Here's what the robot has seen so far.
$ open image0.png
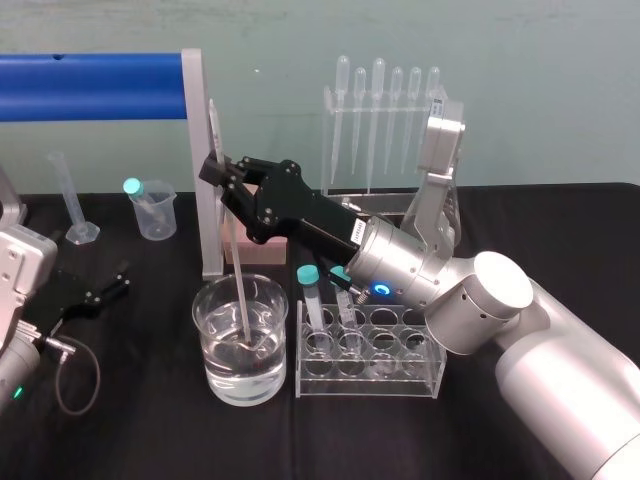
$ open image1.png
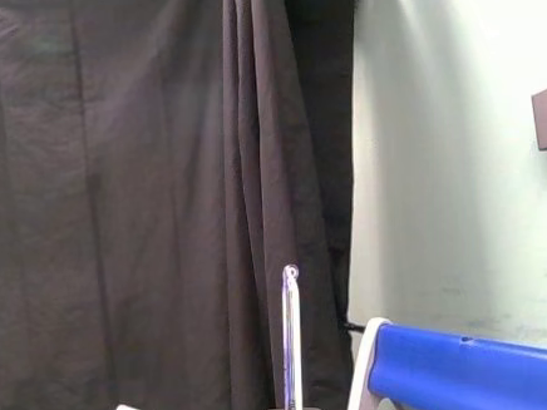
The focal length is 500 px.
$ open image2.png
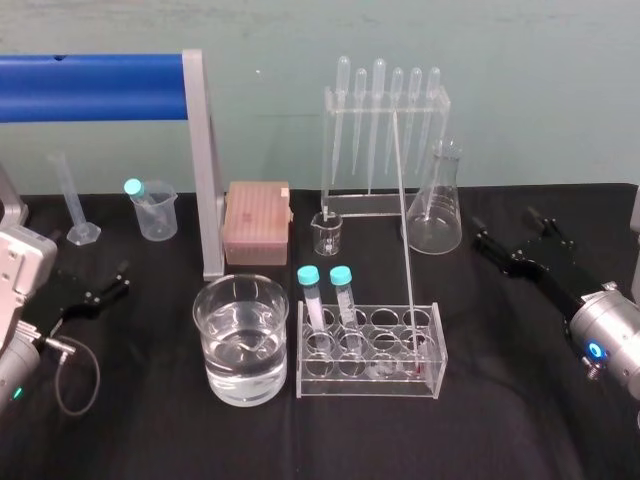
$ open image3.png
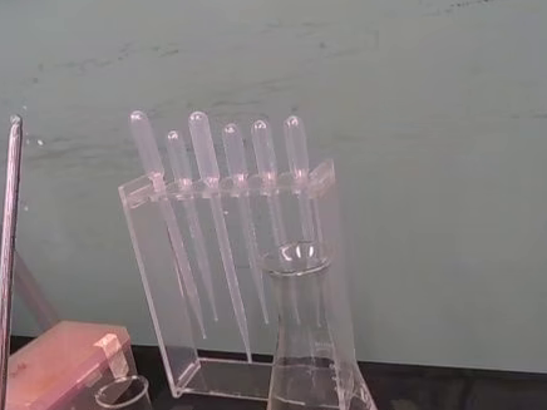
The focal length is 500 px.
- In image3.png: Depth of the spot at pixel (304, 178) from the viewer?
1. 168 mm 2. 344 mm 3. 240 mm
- 2
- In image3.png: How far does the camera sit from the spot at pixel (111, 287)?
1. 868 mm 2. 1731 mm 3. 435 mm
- 1
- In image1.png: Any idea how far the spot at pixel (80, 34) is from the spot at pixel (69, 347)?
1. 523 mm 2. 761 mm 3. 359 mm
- 2
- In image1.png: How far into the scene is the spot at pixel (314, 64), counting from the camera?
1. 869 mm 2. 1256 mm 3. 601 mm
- 2
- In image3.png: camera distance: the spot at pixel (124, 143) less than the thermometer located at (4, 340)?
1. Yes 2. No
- 2
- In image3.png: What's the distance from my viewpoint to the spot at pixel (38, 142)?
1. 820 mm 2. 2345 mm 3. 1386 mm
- 1
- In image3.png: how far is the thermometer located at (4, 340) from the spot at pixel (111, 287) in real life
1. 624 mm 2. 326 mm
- 1
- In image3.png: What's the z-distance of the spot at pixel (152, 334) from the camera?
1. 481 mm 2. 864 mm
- 2
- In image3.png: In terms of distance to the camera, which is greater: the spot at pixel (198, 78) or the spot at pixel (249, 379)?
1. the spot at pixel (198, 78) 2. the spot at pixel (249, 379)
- 1
